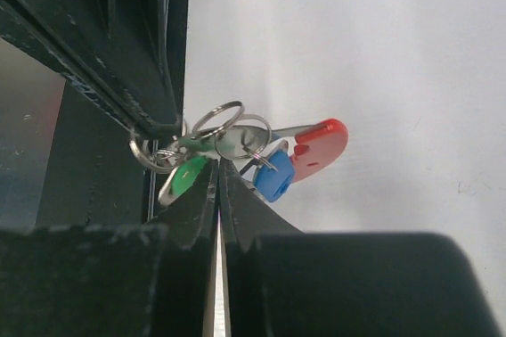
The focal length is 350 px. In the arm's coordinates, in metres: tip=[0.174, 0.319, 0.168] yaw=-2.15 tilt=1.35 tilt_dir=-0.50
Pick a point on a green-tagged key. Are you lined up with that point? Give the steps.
Green-tagged key: pixel (186, 176)
Where the gripper would land if it went straight down: (218, 168)
Offset right in the picture ≈ -0.011 m
Offset up in the picture ≈ -0.006 m
Picture right, in the arm's axes = (cos(yaw), sin(yaw)) = (cos(-2.15), sin(-2.15)) = (-0.547, -0.837)
Picture up, in the arm's axes = (-sin(yaw), cos(yaw)) = (0.837, -0.547)
Move = offset right * picture right + offset up * picture up = -0.011 * (-0.547, -0.837) + (-0.006) * (0.837, -0.547) = (0.001, 0.012) m
New position = tip + move = (0.174, 0.319) + (0.001, 0.012) = (0.175, 0.331) m
Length of the move = sqrt(0.001^2 + 0.012^2) = 0.012 m
Lined up (within 0.02 m)? 0.012 < 0.02, so yes
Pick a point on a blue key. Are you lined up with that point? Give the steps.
Blue key: pixel (273, 183)
Where the gripper would land if it went straight down: (218, 168)
Offset right in the picture ≈ 0.020 m
Offset up in the picture ≈ -0.005 m
Picture right, in the arm's axes = (cos(yaw), sin(yaw)) = (cos(-2.15), sin(-2.15)) = (-0.547, -0.837)
Picture up, in the arm's axes = (-sin(yaw), cos(yaw)) = (0.837, -0.547)
Move = offset right * picture right + offset up * picture up = 0.020 * (-0.547, -0.837) + (-0.005) * (0.837, -0.547) = (-0.015, -0.014) m
New position = tip + move = (0.174, 0.319) + (-0.015, -0.014) = (0.159, 0.305) m
Length of the move = sqrt((-0.015)^2 + (-0.014)^2) = 0.021 m
Lined up (within 0.02 m)? 0.021 >= 0.02, so no
